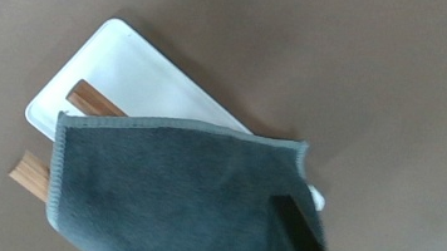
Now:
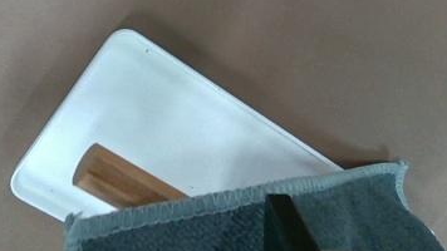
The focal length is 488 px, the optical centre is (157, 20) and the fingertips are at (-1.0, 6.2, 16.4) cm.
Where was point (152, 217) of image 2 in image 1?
[107, 123]
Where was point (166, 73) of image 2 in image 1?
[140, 52]
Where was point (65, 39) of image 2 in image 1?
[75, 19]
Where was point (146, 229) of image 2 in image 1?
[102, 129]
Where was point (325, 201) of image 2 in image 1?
[219, 140]
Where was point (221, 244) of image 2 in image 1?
[144, 145]
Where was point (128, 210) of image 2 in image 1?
[94, 117]
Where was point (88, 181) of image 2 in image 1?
[74, 97]
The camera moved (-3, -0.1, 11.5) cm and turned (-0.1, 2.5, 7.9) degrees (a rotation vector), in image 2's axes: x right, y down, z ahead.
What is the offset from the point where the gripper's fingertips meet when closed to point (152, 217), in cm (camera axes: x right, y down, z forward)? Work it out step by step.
In image 1: (107, 123)
Lens distortion: small
Without the rotation = (107, 123) rotated by (0.1, -2.5, -7.9) degrees = (100, 130)
Parallax in y = 130 - 217 = -87 px
Pixels from centre = 130 - 20 = 110 px
Depth = (focal length * move down - pixels from centre * move ahead) / parallax = (488 * (-0.1) - 110 * 11.5) / (-87) = (-48.8 - 1265) / (-87) = -1313.8 / (-87) = 15.1 cm
Right of the camera = (x - centre x) * depth / focal length = (152 - 157) * 15.1 / 488 = -0.2 cm
Down from the camera = (y - centre y) * depth / focal length = (217 - 20) * 15.1 / 488 = 6.1 cm
Offset = (right, down, depth) - fingertips = (-0.2, 6.1, 15.1) - (-1.0, 6.2, 16.4) = (0.8, -0.1, -1.3) cm
If I closed now, would that point be between the fingertips? yes
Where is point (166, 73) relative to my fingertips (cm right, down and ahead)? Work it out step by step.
In image 1: (140, 52)
Lens distortion: small
Without the rotation = (140, 52) rotated by (0.1, -2.5, -7.9) degrees = (123, 55)
Parallax in x = 123 - 166 = -43 px
Pixels from centre = 123 - 157 = -34 px
Depth = (focal length * move right - pixels from centre * move ahead) / parallax = (488 * (-3) - (-34) * 11.5) / (-43) = (-1464 - (-391)) / (-43) = -1073 / (-43) = 25.0 cm
Right of the camera = (x - centre x) * depth / focal length = (166 - 157) * 25.0 / 488 = 0.5 cm
Down from the camera = (y - centre y) * depth / focal length = (73 - 20) * 25.0 / 488 = 2.7 cm
Offset = (right, down, depth) - fingertips = (0.5, 2.7, 25.0) - (-1.0, 6.2, 16.4) = (1.5, -3.5, 8.6) cm
If I closed now, would that point be between the fingertips? no
